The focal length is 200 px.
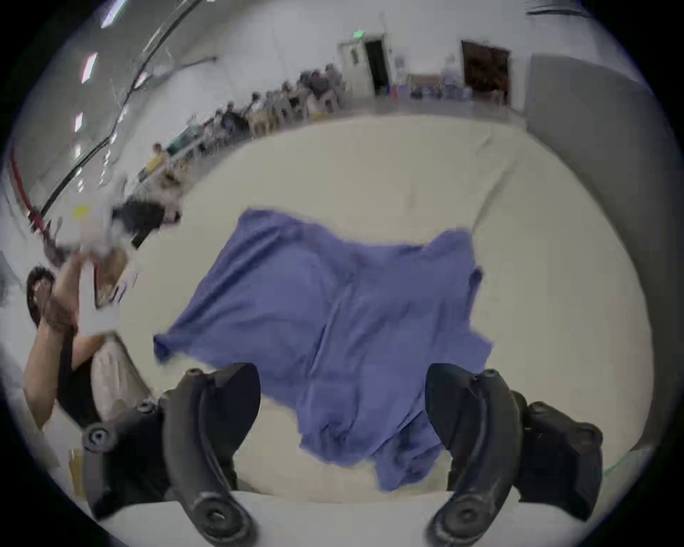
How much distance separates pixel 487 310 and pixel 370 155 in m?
0.564

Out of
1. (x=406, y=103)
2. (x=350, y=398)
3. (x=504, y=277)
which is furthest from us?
(x=406, y=103)

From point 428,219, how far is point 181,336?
1.738ft

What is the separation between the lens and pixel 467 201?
35.7 centimetres

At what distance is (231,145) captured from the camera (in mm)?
4950

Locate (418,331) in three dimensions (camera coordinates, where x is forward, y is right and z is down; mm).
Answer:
(236, 97, 73)

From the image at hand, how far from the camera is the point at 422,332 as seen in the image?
9.21 inches

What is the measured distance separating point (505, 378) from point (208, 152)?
27.267 feet

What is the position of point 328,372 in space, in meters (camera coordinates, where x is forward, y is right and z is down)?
(0.229, -0.016, 0.121)

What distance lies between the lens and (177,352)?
0.293 meters

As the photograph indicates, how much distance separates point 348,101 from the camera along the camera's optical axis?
13.920ft

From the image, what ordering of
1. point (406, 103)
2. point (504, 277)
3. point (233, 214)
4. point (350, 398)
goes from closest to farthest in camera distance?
point (350, 398), point (504, 277), point (233, 214), point (406, 103)

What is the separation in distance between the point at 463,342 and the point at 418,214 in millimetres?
251

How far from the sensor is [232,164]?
1032mm

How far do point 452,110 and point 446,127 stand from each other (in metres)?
4.155

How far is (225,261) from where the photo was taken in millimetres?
412

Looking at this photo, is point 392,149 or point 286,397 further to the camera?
point 392,149

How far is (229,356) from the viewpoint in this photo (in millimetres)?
267

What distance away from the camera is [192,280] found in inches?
16.24

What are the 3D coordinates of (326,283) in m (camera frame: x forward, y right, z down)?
(0.315, -0.024, 0.015)

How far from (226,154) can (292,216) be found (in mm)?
5880

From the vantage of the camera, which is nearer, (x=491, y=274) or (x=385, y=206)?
(x=491, y=274)

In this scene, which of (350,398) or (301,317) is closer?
(350,398)
